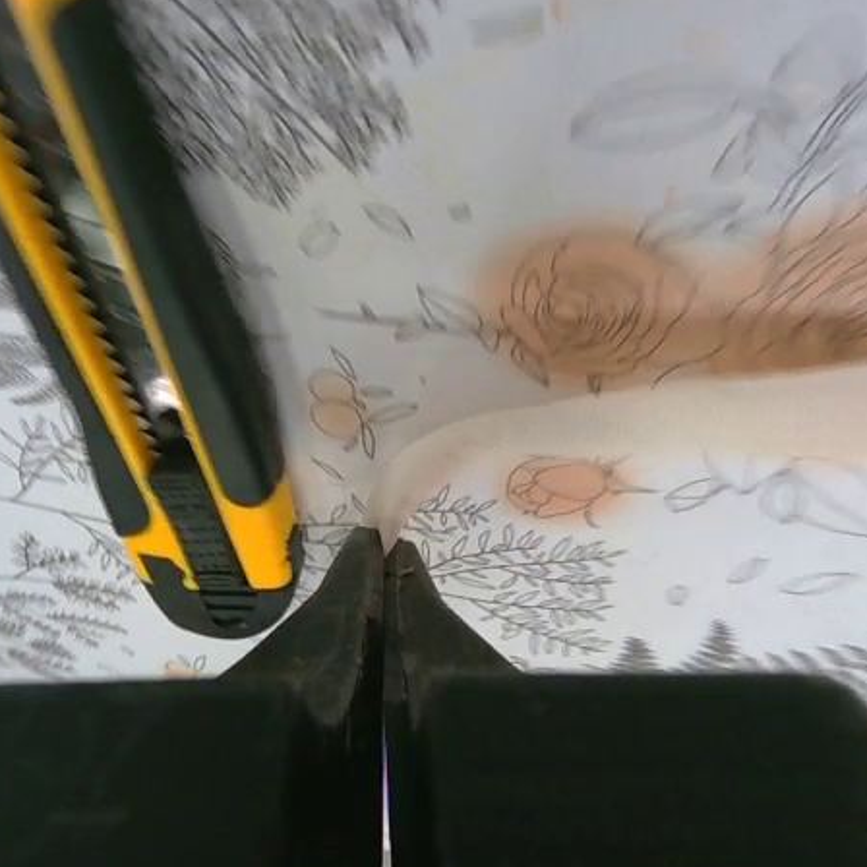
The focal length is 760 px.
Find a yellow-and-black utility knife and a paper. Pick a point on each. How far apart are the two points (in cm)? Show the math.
Yellow-and-black utility knife: at (26, 76), depth ~ 10.8 cm
Paper: at (498, 202), depth ~ 11.3 cm
Difference in the image plane ~ 7.0 cm
Depth difference = 11.3 - 10.8 = 0.5 cm
Straight-line distance = sqrt(difference in the image plane**2 + depth difference**2) = sqrt(7.0**2 + 0.5**2) = 7.0 cm
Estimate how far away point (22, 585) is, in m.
0.22
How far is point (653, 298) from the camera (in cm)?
11.8
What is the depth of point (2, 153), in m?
0.11
